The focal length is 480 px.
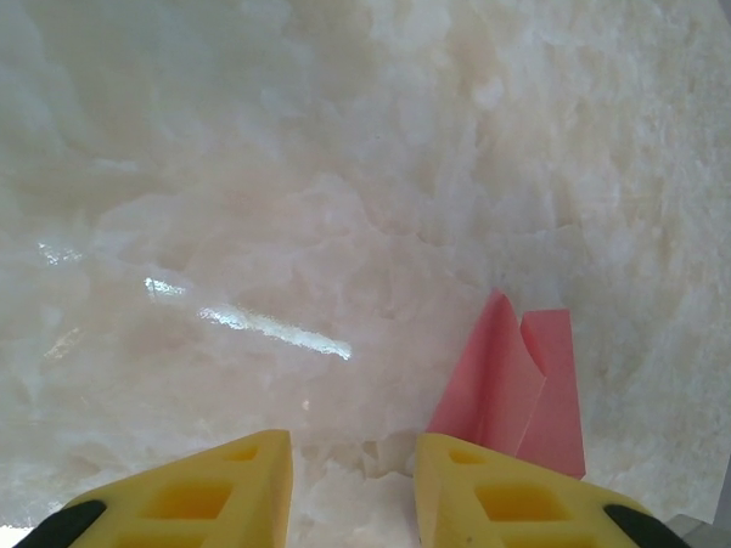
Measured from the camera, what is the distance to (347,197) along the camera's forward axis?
0.220 m

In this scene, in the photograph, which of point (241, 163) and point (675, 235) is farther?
point (675, 235)

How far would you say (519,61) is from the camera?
11.02 inches

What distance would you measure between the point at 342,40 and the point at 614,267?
281 millimetres

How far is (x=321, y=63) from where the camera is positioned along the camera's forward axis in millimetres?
204

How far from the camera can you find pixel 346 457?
238 mm

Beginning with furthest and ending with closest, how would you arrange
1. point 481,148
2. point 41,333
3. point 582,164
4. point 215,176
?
point 582,164 → point 481,148 → point 215,176 → point 41,333

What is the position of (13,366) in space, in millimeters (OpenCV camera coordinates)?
(-114, 30, 150)

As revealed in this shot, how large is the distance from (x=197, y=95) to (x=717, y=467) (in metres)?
0.707

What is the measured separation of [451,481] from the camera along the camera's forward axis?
70mm

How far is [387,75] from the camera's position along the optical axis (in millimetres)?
225

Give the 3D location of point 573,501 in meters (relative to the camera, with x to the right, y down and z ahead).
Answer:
(0.028, 0.031, 0.065)

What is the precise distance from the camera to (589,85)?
325 millimetres

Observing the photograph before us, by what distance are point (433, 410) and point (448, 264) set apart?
83 mm

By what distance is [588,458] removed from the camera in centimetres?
38.8

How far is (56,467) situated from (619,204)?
0.384 meters

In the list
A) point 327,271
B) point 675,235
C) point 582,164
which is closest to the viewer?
point 327,271

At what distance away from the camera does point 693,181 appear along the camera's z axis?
442 millimetres

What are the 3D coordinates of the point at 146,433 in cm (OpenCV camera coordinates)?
(-8.3, 6.1, 17.8)

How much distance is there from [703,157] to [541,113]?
25.4cm

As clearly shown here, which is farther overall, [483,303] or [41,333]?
[483,303]

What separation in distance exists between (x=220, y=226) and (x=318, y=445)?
0.373ft

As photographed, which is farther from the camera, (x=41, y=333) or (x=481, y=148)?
(x=481, y=148)
